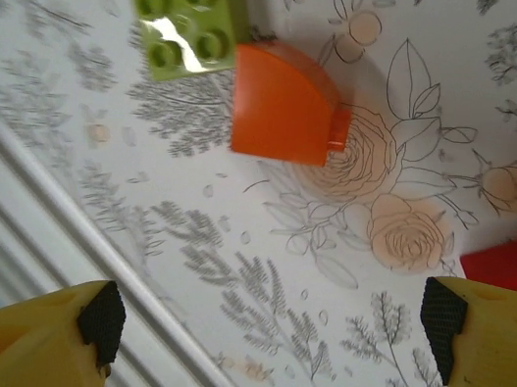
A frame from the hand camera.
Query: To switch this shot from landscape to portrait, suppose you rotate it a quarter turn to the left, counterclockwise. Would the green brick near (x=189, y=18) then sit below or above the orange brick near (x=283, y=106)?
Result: below
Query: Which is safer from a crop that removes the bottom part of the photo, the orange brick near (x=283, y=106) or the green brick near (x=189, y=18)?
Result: the green brick
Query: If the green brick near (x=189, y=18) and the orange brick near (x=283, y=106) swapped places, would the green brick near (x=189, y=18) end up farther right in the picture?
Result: yes
